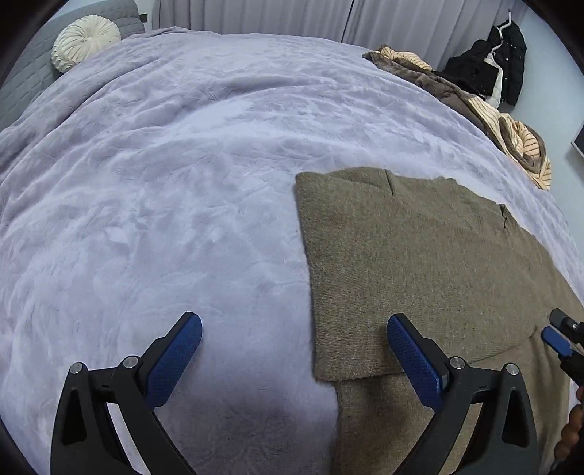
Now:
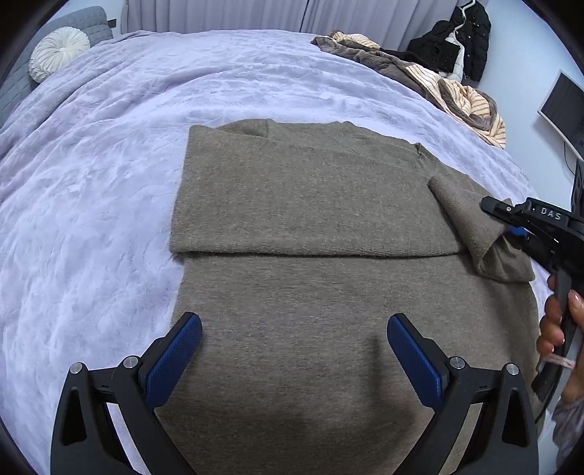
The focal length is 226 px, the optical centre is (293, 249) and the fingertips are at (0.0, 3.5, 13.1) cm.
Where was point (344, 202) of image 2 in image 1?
[472, 297]
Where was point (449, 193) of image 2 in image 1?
[527, 266]
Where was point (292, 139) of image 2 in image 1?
[416, 203]
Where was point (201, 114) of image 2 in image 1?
[301, 146]
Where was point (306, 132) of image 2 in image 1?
[423, 192]
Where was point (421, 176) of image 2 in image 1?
[510, 250]
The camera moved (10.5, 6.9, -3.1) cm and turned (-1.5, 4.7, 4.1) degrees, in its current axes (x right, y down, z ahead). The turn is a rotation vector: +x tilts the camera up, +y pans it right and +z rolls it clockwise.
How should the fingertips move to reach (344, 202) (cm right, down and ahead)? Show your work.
Match in image 1: (472, 297)
Lens distortion: too large to triangulate
Depth by eye ≈ 19.3 cm
Right of the camera ≈ 4.4 cm
Down from the camera ≈ -4.2 cm
From the fingertips = (right, down, depth) - fingertips = (4.4, -4.2, 19.3) - (0.0, 3.5, 13.1) = (4.4, -7.7, 6.2) cm
Would the fingertips close on that exact spot? no
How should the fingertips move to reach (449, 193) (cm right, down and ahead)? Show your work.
Match in image 1: (527, 266)
Lens distortion: too large to triangulate
Depth by eye ≈ 20.8 cm
Right of the camera ≈ 17.9 cm
Down from the camera ≈ -6.4 cm
From the fingertips = (right, down, depth) - fingertips = (17.9, -6.4, 20.8) - (0.0, 3.5, 13.1) = (17.9, -9.9, 7.7) cm
Would the fingertips close on that exact spot? no
